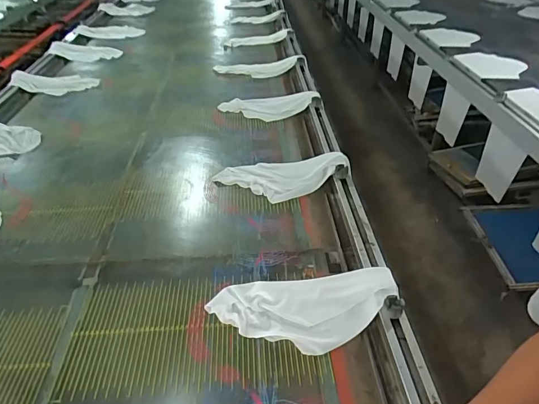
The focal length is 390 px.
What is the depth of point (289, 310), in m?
0.767
